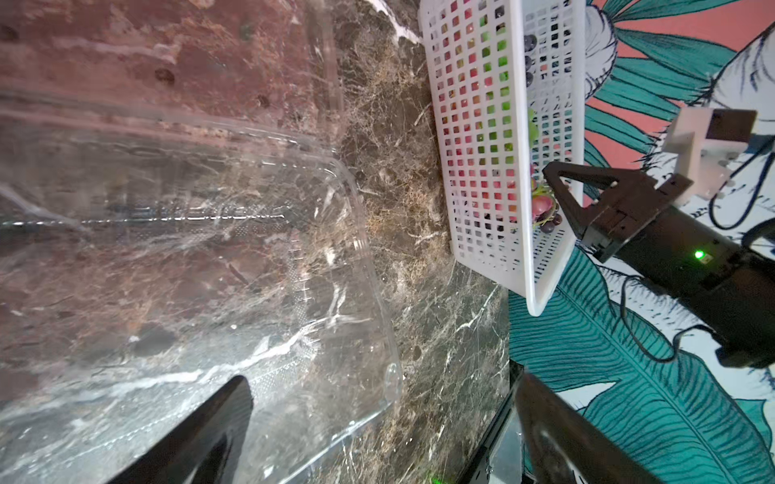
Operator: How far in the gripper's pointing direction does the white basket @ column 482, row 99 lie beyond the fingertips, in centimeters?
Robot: About 19.7 centimeters along the axis.
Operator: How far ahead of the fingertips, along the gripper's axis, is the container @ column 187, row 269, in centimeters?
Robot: Still 6.2 centimeters.
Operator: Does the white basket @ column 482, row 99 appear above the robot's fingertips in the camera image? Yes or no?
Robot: Yes.
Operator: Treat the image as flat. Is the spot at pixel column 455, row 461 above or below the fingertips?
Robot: In the image, the spot at pixel column 455, row 461 is below the fingertips.
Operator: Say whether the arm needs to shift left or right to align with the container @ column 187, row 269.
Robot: Confirmed: left.
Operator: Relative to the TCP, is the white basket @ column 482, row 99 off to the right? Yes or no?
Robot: Yes
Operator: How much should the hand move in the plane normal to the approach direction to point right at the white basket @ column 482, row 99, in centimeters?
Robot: You'd move 8.9 centimeters to the right and 7.9 centimeters up.
